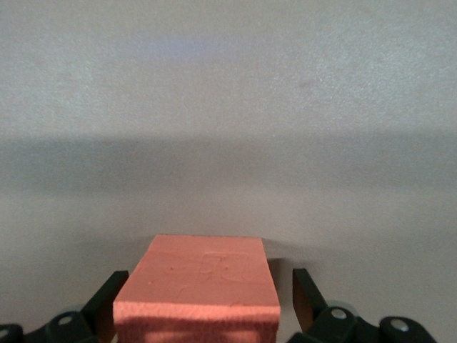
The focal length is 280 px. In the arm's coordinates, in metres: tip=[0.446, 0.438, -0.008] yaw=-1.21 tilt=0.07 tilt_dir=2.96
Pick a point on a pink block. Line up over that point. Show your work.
Pink block: pixel (197, 289)
Going straight down, the gripper lands at: (211, 273)
Offset right in the picture ~ 0.000 m
Offset up in the picture ~ 0.022 m, after correcting for the viewing angle (in raw pixels, the point is below the landing spot)
Picture right, in the arm's axes = (cos(yaw), sin(yaw)) = (cos(-1.21), sin(-1.21)) = (0.353, -0.936)
Picture up, in the arm's axes = (-sin(yaw), cos(yaw)) = (0.936, 0.353)
Move = offset right * picture right + offset up * picture up = 0.000 * (0.353, -0.936) + 0.022 * (0.936, 0.353) = (0.021, 0.008) m
Target = tip + move = (0.446, 0.438) + (0.021, 0.008) = (0.467, 0.446) m
Distance to move = sqrt(0.021**2 + 0.008**2) = 0.022 m
Lined up to begin with (within 0.02 m)? 0.022 >= 0.02, so no
